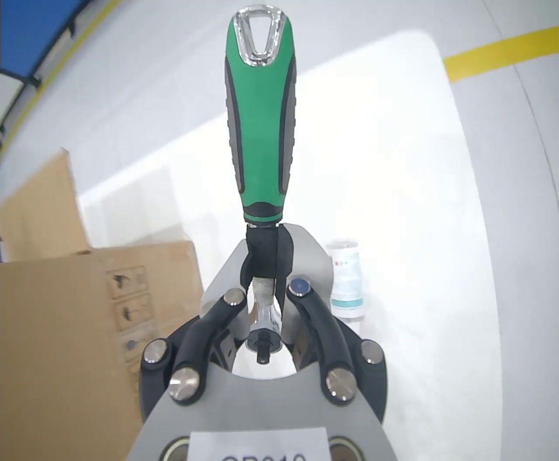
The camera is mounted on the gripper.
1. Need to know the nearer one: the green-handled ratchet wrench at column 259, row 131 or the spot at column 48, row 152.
green-handled ratchet wrench at column 259, row 131
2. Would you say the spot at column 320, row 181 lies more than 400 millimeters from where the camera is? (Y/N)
N
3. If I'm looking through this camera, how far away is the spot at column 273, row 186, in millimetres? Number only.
94
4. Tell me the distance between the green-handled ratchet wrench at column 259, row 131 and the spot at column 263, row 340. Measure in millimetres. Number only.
109
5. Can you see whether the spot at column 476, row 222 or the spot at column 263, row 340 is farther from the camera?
spot at column 476, row 222
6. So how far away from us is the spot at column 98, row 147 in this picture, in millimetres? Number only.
1468
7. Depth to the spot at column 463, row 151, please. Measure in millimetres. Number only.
217
